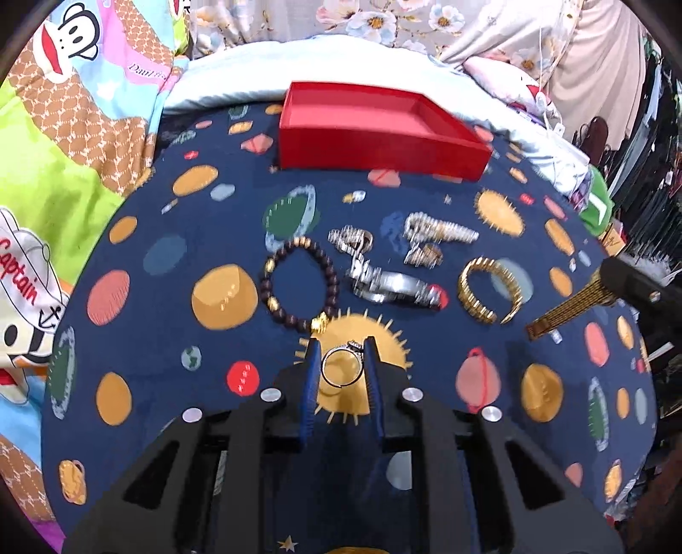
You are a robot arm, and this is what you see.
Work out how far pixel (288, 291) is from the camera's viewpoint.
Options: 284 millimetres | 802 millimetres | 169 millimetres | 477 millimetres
169 millimetres
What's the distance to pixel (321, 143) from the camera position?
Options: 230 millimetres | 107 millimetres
230 millimetres
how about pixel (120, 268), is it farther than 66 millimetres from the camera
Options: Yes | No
Yes
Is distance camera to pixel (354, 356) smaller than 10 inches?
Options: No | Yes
Yes
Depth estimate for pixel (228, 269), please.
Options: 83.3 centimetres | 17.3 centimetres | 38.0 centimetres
17.3 centimetres
